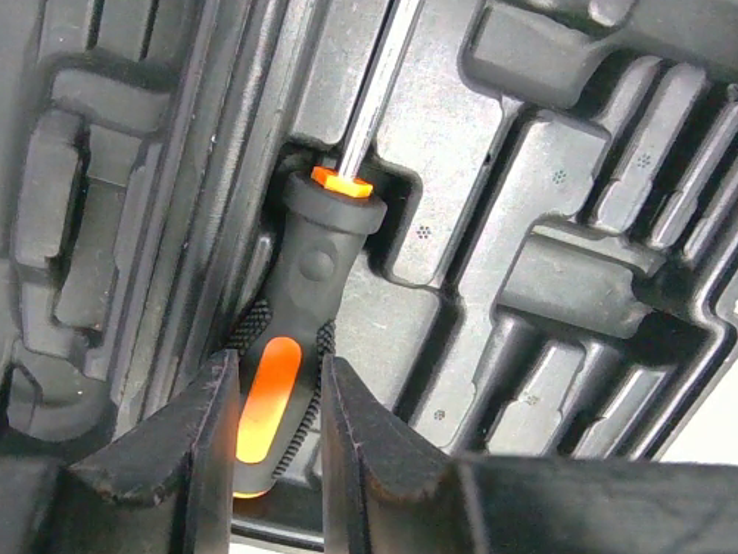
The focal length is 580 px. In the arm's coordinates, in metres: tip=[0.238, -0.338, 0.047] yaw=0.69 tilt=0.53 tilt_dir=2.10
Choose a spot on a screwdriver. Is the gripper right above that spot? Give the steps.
Screwdriver: pixel (285, 336)
Going straight down, the gripper lands at: (275, 364)
Gap right in the picture ≈ 0.002 m
Gap up in the picture ≈ 0.009 m
Picture right, in the arm's axes = (cos(yaw), sin(yaw)) = (cos(0.69), sin(0.69)) = (0.771, 0.637)
Picture up, in the arm's axes = (-sin(yaw), cos(yaw)) = (-0.637, 0.771)
Move = gap right × picture right + gap up × picture up = 0.002 × (0.771, 0.637) + 0.009 × (-0.637, 0.771) = (-0.004, 0.008) m
Goal = tip + move = (0.238, -0.338) + (-0.004, 0.008) = (0.234, -0.330) m
Distance to move = √((-0.004)² + 0.008²) = 0.009 m
Lined up (within 0.02 m)? 0.009 < 0.02, so yes
